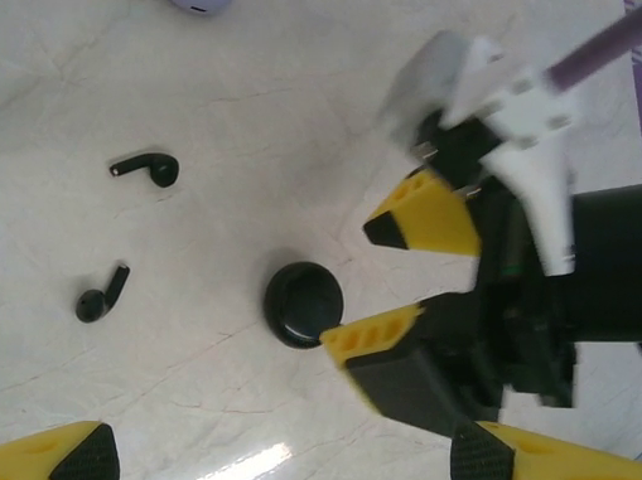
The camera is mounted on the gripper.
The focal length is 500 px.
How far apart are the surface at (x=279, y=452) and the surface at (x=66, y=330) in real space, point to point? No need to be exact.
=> 14 cm.
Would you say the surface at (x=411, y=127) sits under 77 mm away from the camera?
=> Nope.
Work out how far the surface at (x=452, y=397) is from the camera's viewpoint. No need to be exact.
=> 18 cm.
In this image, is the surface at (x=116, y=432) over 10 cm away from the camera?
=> Yep.
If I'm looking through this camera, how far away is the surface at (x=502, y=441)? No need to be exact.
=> 8 cm.
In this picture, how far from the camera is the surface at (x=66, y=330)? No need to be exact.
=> 21 cm.
